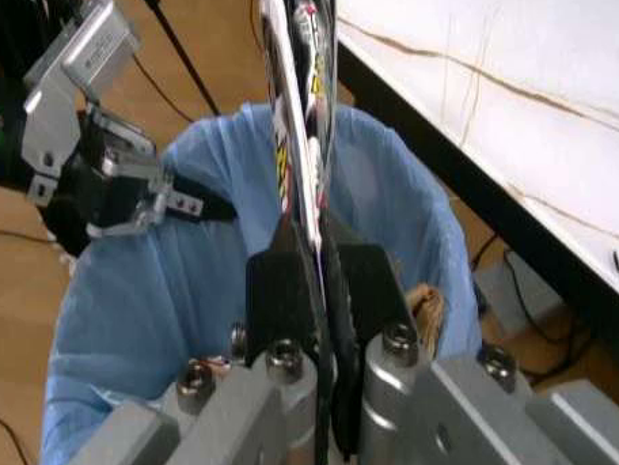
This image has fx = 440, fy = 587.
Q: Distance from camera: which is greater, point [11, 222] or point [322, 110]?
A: point [11, 222]
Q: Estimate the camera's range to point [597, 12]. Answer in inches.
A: 14.0
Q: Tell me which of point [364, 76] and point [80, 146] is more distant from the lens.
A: point [364, 76]
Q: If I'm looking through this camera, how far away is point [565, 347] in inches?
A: 41.0
